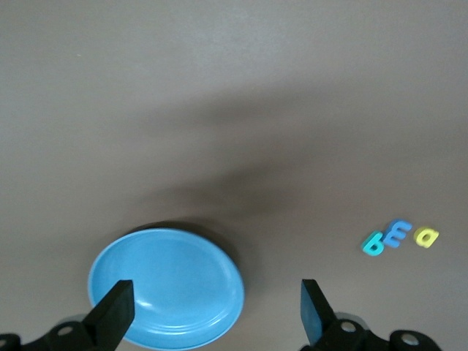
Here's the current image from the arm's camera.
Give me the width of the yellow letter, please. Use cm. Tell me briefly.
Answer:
Something like 2.9 cm.
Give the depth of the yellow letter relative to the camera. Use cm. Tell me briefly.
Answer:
I'd estimate 37.1 cm.
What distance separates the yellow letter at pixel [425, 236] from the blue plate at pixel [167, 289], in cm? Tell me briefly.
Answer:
~35.3 cm
